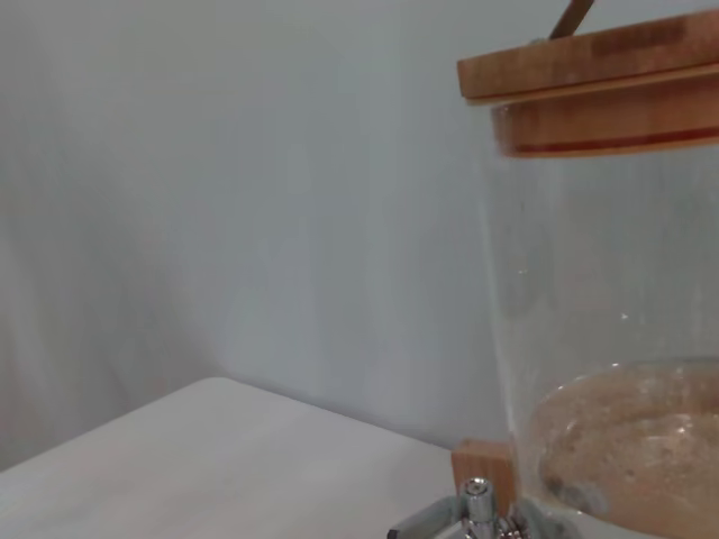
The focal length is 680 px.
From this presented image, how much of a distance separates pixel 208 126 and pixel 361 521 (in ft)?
1.365

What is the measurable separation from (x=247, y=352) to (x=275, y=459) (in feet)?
0.623

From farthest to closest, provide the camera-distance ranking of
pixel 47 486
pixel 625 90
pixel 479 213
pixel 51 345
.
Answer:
pixel 51 345, pixel 47 486, pixel 479 213, pixel 625 90

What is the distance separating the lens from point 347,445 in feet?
2.017

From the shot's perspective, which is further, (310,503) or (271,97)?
(271,97)

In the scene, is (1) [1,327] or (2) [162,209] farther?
(1) [1,327]

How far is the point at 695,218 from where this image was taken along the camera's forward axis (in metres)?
0.367

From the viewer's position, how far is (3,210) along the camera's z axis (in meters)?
1.175

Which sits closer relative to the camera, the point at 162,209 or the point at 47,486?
the point at 47,486

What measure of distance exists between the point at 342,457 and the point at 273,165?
276mm

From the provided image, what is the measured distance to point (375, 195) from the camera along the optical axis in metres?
0.565

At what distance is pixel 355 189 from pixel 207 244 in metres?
0.256

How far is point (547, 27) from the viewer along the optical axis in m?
0.417

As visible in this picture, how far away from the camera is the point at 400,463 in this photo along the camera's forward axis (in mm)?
574

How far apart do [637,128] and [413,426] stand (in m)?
0.462

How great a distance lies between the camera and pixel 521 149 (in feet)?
0.754

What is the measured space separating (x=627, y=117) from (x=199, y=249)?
0.646m

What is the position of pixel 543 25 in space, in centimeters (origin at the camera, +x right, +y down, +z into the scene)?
(10.8, -15.1, 42.0)

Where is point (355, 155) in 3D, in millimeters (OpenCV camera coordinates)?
(-10, -97, 567)

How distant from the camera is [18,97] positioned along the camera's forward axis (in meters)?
0.998

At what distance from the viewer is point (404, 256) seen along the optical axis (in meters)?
0.563

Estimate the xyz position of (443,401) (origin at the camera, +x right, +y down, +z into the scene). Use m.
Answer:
(0.065, 0.111, 0.582)

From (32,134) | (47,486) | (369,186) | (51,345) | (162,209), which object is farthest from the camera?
(51,345)
